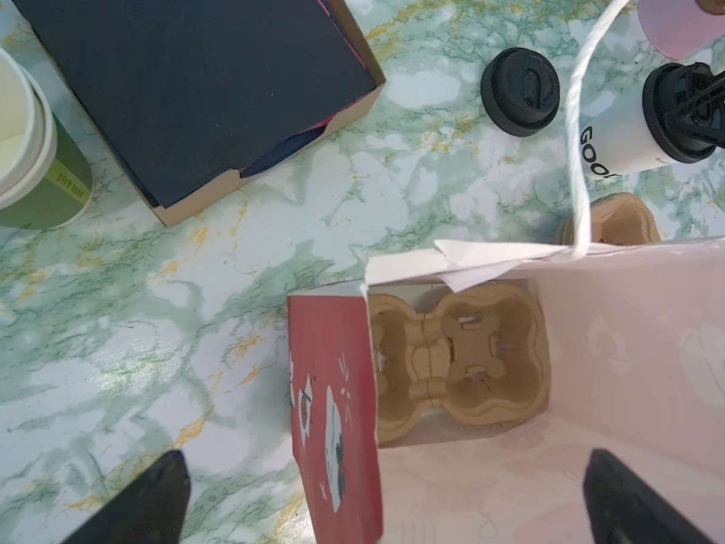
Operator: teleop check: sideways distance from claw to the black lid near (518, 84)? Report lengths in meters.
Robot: Right by 0.148 meters.
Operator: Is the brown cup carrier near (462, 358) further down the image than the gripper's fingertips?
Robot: No.
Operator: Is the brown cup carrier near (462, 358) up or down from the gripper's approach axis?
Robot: Down.
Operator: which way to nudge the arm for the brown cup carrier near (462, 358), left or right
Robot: Right.
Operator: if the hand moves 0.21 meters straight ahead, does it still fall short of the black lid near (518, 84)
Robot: Yes.
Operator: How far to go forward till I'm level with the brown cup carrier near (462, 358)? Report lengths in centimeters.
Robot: 22.8 centimeters.
